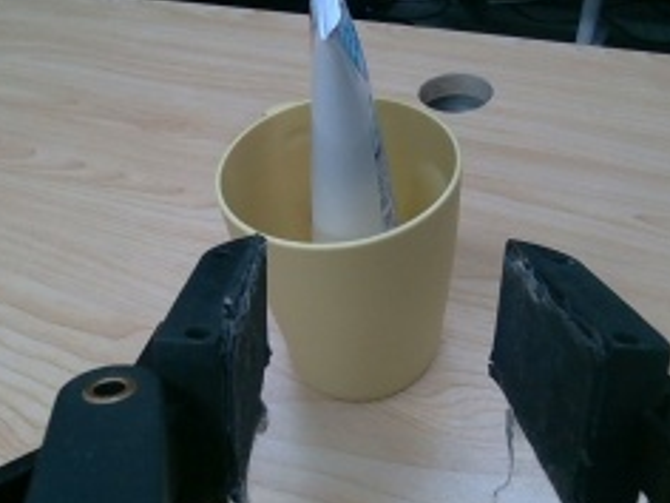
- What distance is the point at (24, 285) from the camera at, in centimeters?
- 34.0 cm.
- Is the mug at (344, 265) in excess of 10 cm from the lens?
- Yep.
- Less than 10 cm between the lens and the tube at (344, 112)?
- Nope.
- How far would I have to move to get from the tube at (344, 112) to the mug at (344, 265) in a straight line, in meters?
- 0.046 m.
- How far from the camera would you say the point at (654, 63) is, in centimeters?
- 41.7 cm.
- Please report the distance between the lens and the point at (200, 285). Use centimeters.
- 8.9 cm.
